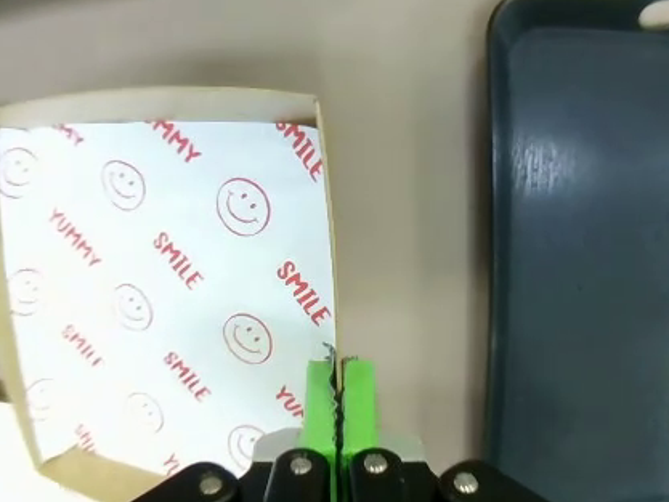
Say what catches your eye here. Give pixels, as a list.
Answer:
- box (137,307)

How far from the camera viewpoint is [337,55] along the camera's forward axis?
1.036 ft

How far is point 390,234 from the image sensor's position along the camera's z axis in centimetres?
34.1

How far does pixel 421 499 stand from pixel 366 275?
0.251m

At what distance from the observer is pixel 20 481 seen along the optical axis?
15.06 inches

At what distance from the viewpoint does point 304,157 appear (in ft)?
0.478

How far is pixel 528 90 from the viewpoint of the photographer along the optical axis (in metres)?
0.314

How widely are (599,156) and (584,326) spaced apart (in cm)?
10.8

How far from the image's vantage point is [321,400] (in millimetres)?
126

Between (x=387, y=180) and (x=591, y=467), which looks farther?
(x=591, y=467)

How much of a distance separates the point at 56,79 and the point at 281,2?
0.148 m

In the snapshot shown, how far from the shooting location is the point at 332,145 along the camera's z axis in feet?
1.078

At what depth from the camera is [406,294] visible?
34.9 cm

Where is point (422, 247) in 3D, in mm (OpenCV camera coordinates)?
(52, -2, 342)

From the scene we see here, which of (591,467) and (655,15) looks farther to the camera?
(591,467)

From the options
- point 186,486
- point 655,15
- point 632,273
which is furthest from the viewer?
point 632,273

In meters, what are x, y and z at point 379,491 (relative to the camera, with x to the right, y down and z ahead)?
(0.008, 0.041, 0.092)

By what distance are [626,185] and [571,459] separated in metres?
0.195
